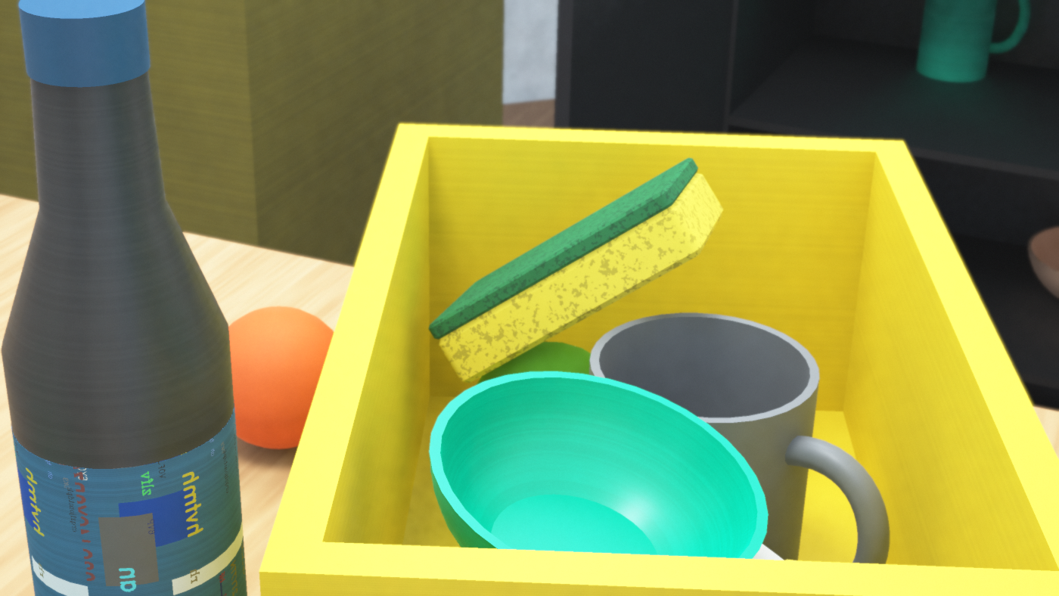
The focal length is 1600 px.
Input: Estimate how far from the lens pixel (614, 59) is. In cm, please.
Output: 128.7 cm
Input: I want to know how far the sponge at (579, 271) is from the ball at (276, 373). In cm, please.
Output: 13.4 cm
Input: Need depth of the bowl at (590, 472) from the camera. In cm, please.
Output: 47.8 cm
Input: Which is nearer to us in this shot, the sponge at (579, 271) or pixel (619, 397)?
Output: pixel (619, 397)
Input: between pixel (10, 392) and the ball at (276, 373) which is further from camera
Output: the ball at (276, 373)
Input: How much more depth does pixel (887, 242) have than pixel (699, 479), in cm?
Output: 12.7 cm
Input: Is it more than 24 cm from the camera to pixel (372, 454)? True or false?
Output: true
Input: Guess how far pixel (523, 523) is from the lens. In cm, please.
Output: 45.8 cm
